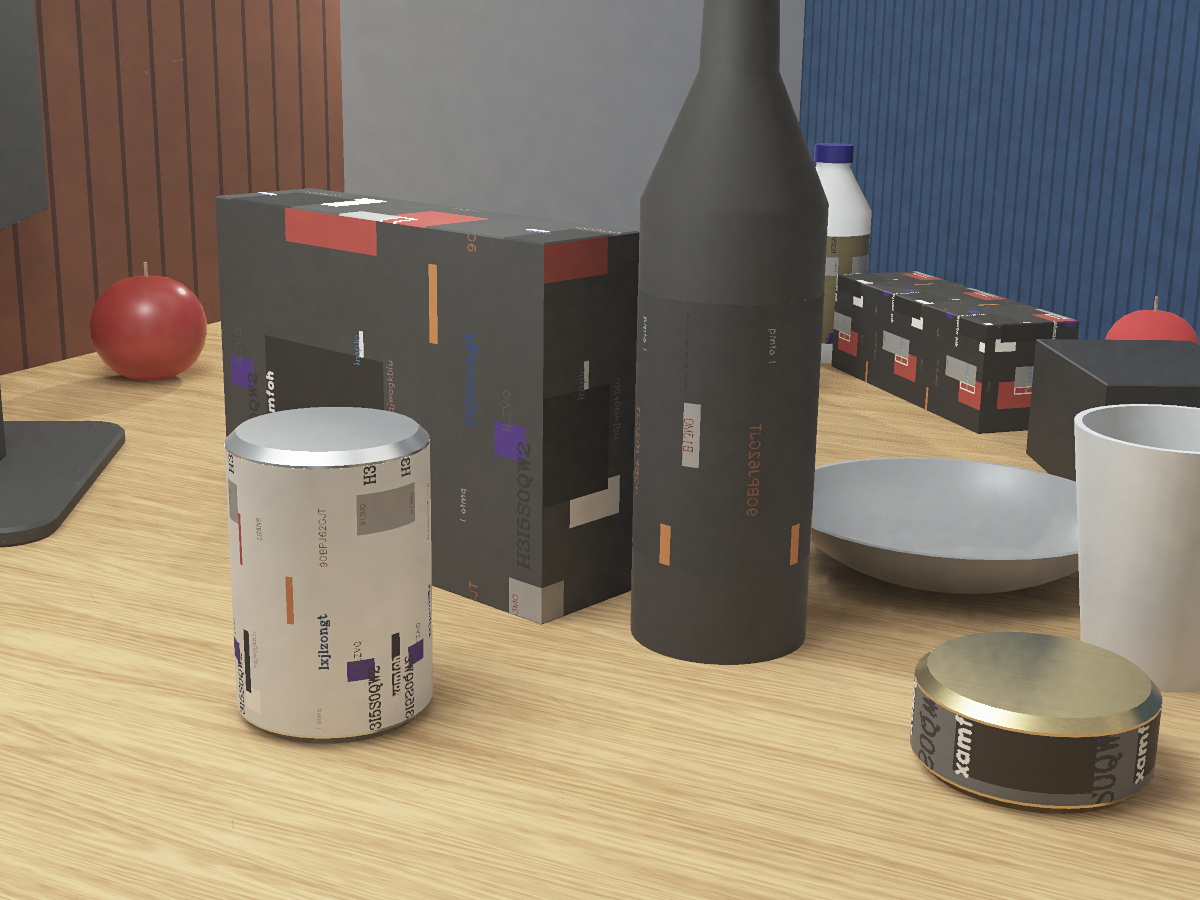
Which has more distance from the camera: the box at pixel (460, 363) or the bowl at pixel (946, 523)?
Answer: the bowl
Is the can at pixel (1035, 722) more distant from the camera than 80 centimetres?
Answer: no
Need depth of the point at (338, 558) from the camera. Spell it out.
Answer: fifty-six centimetres
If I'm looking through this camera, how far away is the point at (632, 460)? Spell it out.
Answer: seventy-two centimetres
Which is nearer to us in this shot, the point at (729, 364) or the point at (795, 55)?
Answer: the point at (729, 364)
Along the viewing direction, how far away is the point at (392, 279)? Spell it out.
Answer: seventy-two centimetres
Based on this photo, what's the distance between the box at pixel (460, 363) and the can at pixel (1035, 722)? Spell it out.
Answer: thirty centimetres
